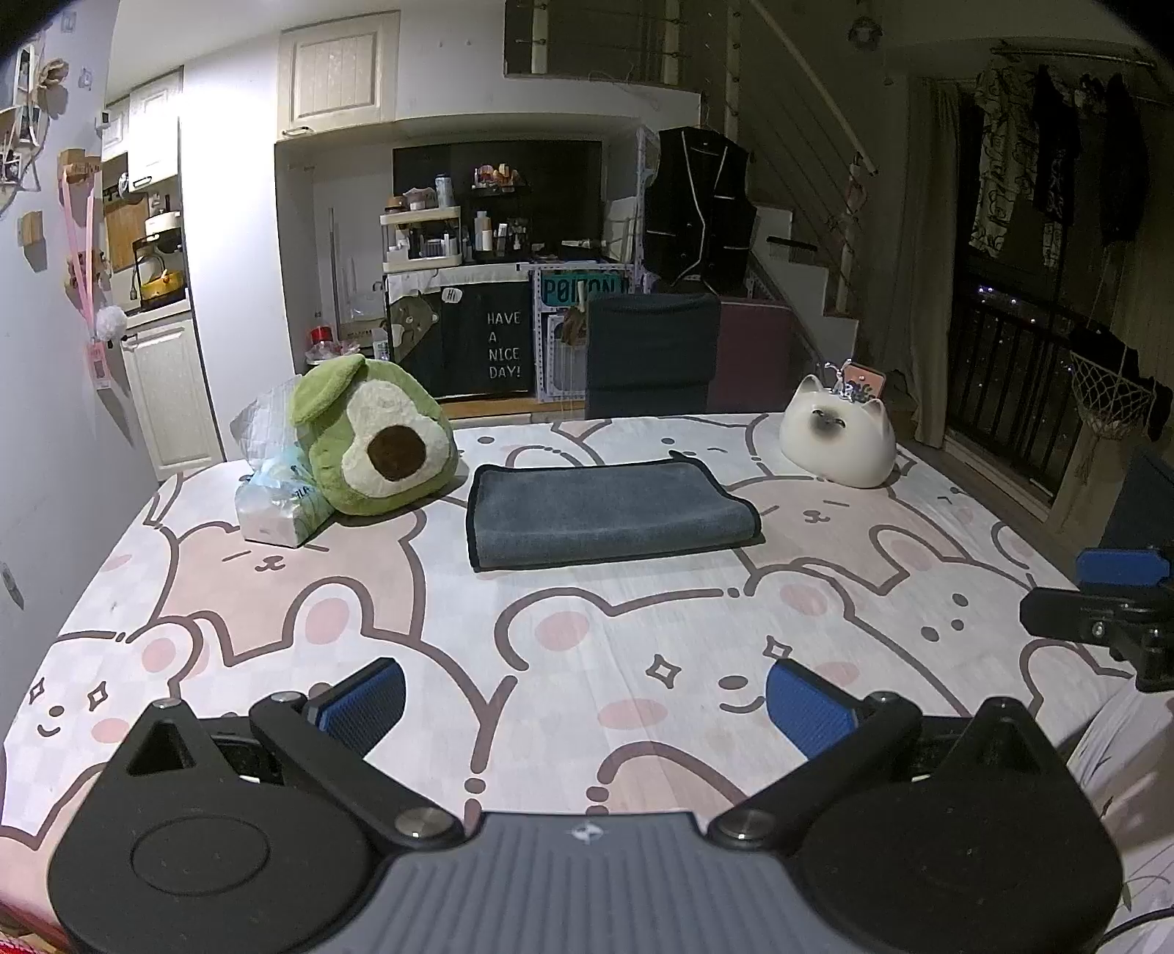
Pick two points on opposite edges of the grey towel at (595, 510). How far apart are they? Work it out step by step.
True size ≈ 30.2 cm
Endpoints: (466, 520), (746, 499)
Size in pixels = √((746 − 466)² + (520 − 499)²) = 281 px
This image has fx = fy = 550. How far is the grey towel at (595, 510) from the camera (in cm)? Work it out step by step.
Depth = focal length × true size ÷ size in pixels = 550 × 30.2 ÷ 281 = 59.1 cm
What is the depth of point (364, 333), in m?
2.259
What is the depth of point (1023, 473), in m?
2.206
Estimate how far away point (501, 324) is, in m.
2.145
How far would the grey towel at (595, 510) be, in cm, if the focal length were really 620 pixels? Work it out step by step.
Depth = focal length × true size ÷ size in pixels = 620 × 30.2 ÷ 281 = 66.6 cm
